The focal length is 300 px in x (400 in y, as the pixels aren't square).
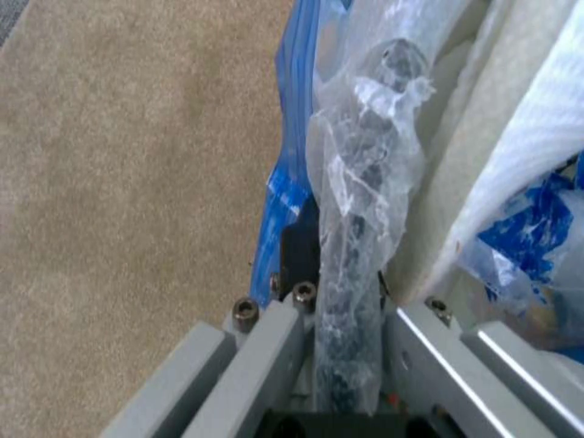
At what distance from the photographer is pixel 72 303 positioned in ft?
1.17

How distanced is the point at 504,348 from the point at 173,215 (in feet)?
1.24

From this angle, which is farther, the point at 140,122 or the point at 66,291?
the point at 140,122

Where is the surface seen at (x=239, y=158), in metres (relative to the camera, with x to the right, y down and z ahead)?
(-0.072, -0.066, 0.417)

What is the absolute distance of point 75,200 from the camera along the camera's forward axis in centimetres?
38.0

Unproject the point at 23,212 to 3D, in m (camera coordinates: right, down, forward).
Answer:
(-0.338, -0.009, 0.371)

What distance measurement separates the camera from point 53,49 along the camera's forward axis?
41.8cm

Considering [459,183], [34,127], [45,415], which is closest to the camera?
[459,183]

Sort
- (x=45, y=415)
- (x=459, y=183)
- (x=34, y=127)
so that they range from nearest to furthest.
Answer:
(x=459, y=183) < (x=45, y=415) < (x=34, y=127)

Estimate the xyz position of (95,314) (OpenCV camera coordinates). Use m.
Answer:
(-0.238, 0.085, 0.357)

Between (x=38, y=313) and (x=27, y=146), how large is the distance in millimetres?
168

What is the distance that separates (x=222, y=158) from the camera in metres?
0.41

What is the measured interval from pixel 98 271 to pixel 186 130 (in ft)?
0.58

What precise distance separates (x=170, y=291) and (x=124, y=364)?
0.262 feet

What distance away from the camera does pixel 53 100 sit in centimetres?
40.3

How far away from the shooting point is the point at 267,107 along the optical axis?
436 mm

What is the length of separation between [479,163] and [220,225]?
13.42 inches

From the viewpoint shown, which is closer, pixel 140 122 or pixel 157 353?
pixel 157 353

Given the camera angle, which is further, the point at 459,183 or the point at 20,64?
the point at 20,64

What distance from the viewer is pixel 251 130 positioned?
427mm

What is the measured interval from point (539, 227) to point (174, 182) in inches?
14.97

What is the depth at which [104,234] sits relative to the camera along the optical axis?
0.38 m

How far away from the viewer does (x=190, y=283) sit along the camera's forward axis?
1.234ft
